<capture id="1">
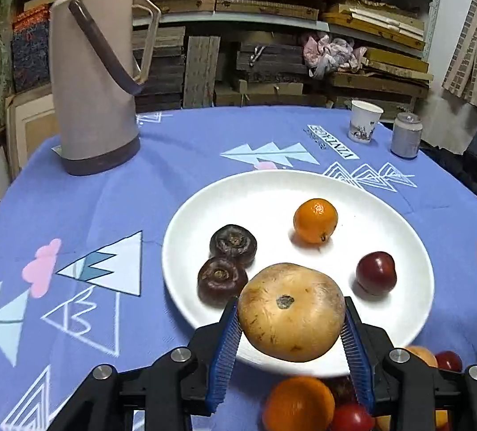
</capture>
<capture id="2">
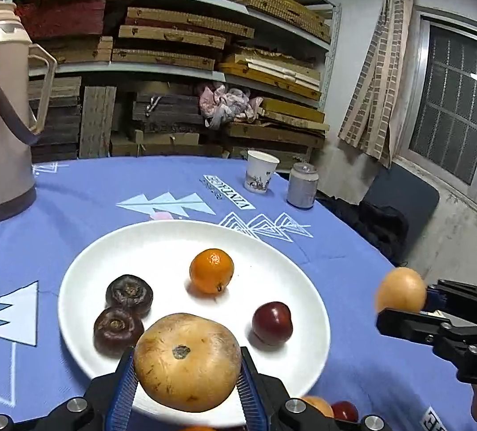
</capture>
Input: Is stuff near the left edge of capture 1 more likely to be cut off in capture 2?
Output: yes
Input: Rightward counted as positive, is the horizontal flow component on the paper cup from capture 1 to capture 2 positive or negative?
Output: negative
